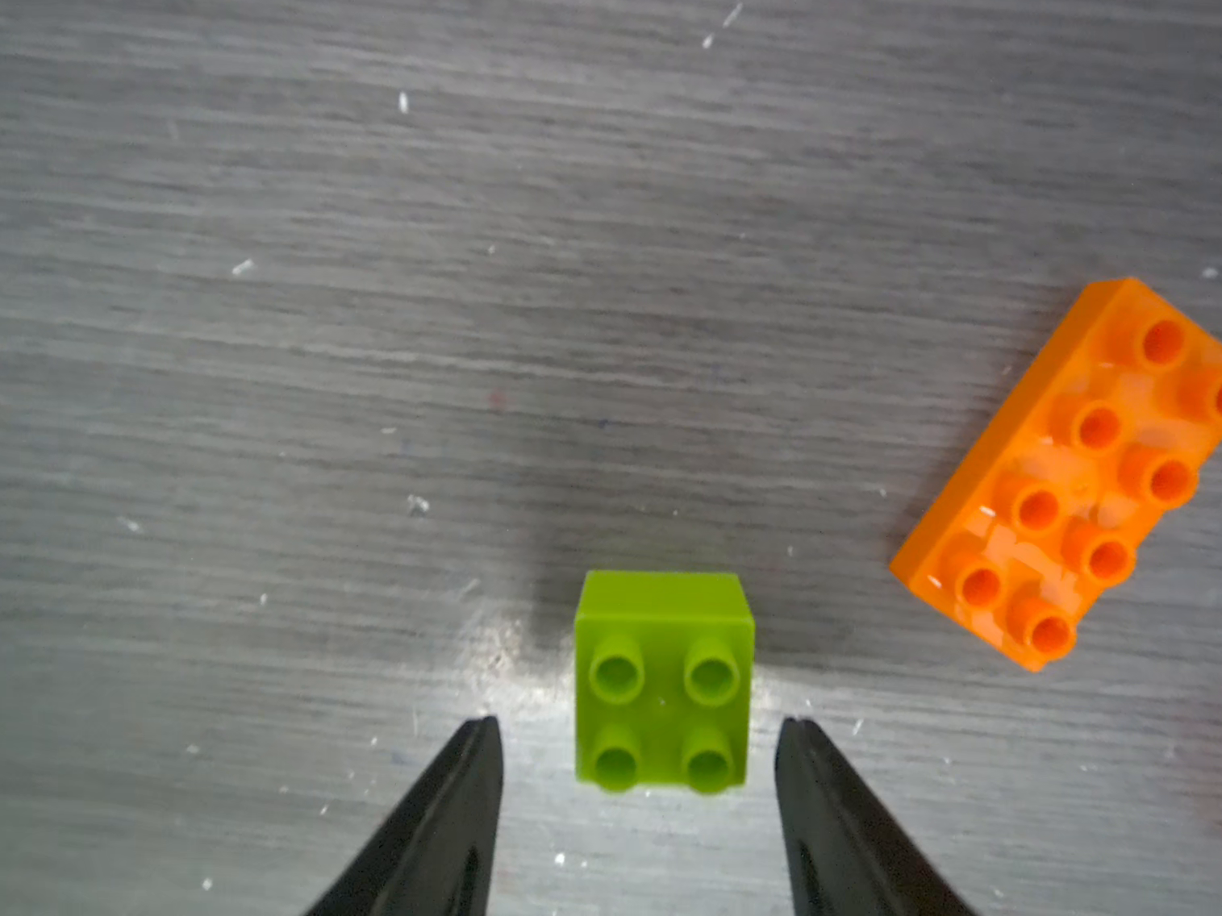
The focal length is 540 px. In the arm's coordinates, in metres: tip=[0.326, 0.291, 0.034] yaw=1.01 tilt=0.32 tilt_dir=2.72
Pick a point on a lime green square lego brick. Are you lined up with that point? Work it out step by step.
Lime green square lego brick: at (661, 678)
Spot straight below the gripper: (661, 744)
Offset right in the picture: about 0.000 m
Offset up in the picture: about 0.013 m
Picture right, in the arm's axes = (cos(yaw), sin(yaw)) = (cos(1.01), sin(1.01)) = (0.532, 0.847)
Picture up, in the arm's axes = (-sin(yaw), cos(yaw)) = (-0.847, 0.532)
Move = offset right * picture right + offset up * picture up = 0.000 * (0.532, 0.847) + 0.013 * (-0.847, 0.532) = (-0.011, 0.007) m
New position = tip + move = (0.326, 0.291) + (-0.011, 0.007) = (0.315, 0.298) m
Distance to move = sqrt((-0.011)^2 + 0.007^2) = 0.013 m
Lined up (within 0.02 m)? 0.013 < 0.02, so yes
